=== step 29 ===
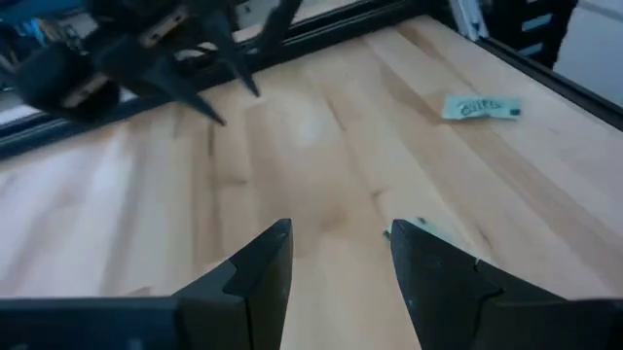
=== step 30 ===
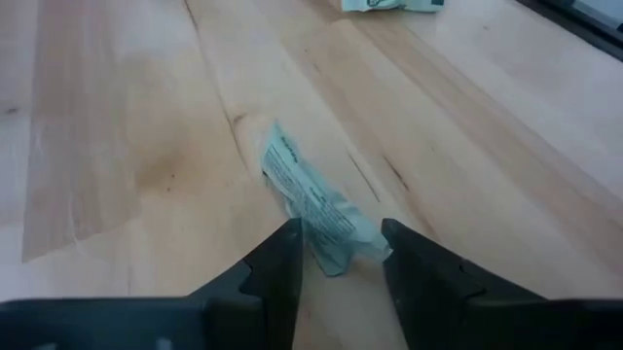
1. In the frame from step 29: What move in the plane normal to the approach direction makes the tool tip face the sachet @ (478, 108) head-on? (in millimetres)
129 millimetres right; 20 millimetres up
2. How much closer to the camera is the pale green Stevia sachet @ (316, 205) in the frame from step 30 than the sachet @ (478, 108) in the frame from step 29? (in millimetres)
164 millimetres
